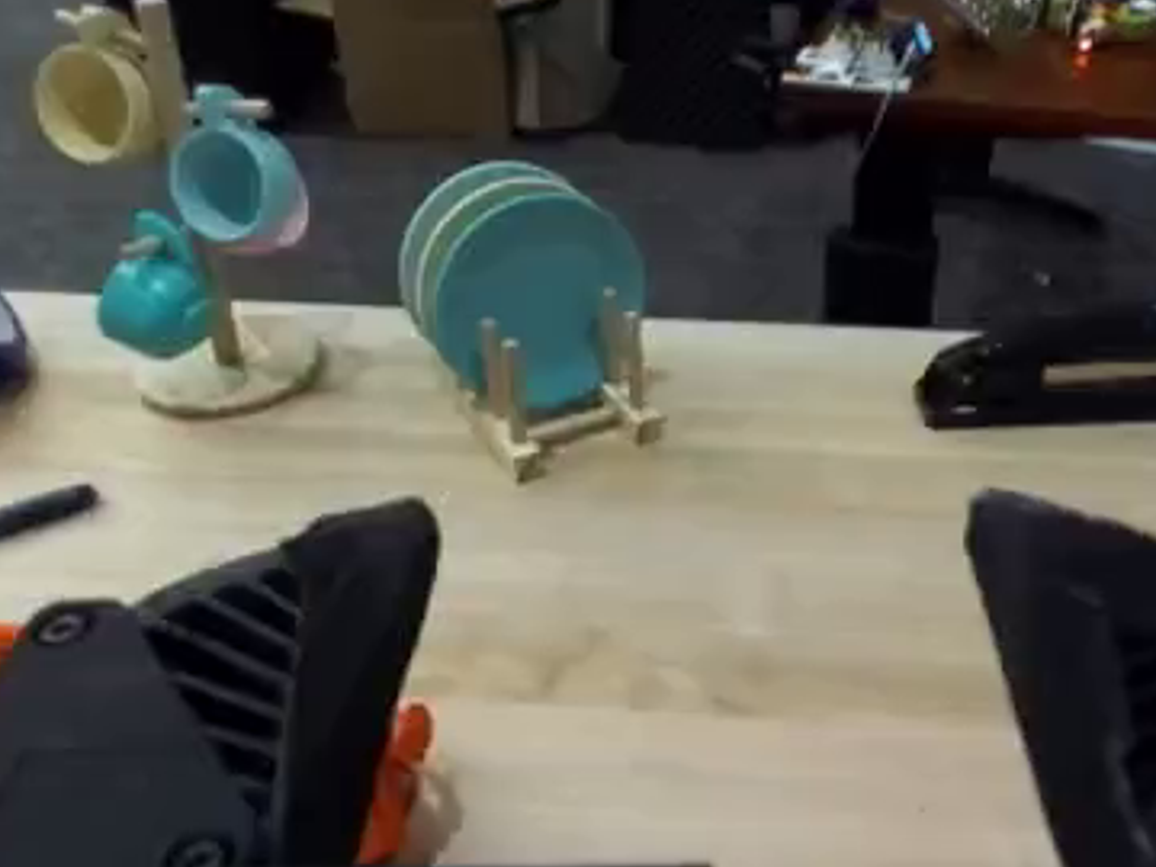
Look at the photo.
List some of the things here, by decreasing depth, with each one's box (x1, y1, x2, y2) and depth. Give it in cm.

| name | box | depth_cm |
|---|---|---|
| teal plate | [430, 193, 645, 411] | 59.1 |
| small toy mug | [96, 212, 212, 360] | 58.5 |
| small toy mug | [170, 83, 305, 244] | 58.1 |
| small toy mug | [32, 10, 161, 164] | 57.1 |

